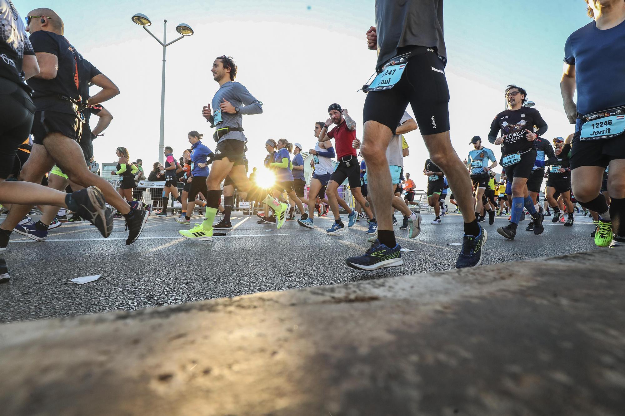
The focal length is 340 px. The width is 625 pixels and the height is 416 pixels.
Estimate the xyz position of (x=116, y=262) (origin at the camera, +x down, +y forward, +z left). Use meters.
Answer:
(0.37, 2.31, 1.34)

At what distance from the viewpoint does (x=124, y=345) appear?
0.37 meters

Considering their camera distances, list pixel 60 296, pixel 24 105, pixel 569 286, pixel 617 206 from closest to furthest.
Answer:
pixel 569 286, pixel 60 296, pixel 24 105, pixel 617 206

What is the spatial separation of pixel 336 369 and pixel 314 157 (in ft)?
22.2

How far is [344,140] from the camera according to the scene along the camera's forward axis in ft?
17.3

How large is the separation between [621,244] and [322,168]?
15.3ft

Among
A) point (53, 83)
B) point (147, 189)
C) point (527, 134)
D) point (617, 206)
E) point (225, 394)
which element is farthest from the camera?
point (147, 189)

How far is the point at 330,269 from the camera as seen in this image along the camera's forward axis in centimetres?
211

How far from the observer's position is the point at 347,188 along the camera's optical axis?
16.8 metres

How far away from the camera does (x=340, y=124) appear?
530 centimetres

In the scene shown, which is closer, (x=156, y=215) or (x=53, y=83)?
(x=53, y=83)

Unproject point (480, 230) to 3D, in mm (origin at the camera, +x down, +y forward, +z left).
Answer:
(143, 2109, -1052)

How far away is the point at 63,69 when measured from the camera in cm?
290

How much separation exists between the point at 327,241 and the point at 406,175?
1659 centimetres

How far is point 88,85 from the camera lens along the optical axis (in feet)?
10.8

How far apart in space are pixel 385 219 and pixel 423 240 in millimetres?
2075

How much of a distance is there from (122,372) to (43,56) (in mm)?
3284

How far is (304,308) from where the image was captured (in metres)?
0.49

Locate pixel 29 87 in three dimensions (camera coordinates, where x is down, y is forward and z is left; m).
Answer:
(-0.69, 1.92, 1.61)

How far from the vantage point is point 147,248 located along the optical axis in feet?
10.1

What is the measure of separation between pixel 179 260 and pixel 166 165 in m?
9.98

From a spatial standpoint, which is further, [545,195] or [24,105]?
[545,195]
